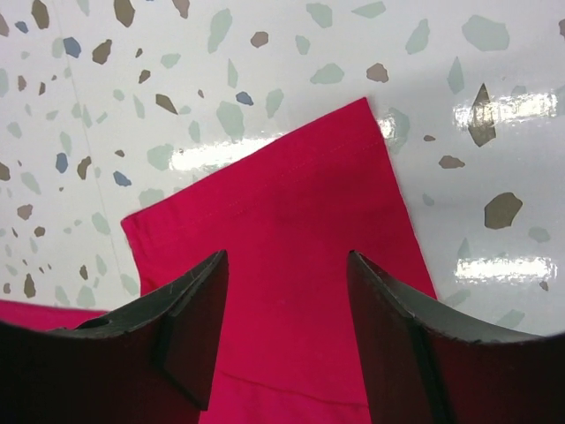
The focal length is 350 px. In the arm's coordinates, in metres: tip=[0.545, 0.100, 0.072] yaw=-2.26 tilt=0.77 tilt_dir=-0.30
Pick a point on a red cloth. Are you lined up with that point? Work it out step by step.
Red cloth: at (316, 196)
Going straight down, the gripper lands at: (319, 233)
Gap right in the picture ≈ -0.002 m
Gap up in the picture ≈ 0.021 m
Picture right, in the arm's axes = (cos(yaw), sin(yaw)) = (cos(-2.26), sin(-2.26)) = (-0.636, -0.772)
Picture up, in the arm's axes = (-sin(yaw), cos(yaw)) = (0.772, -0.636)
Move = gap right · picture right + gap up · picture up = -0.002 · (-0.636, -0.772) + 0.021 · (0.772, -0.636) = (0.017, -0.012) m
Goal = tip + move = (0.545, 0.100) + (0.017, -0.012) = (0.562, 0.088) m
Distance to move = √(0.017² + (-0.012)²) = 0.021 m
Lined up (within 0.02 m)? 0.021 ≥ 0.02, so no
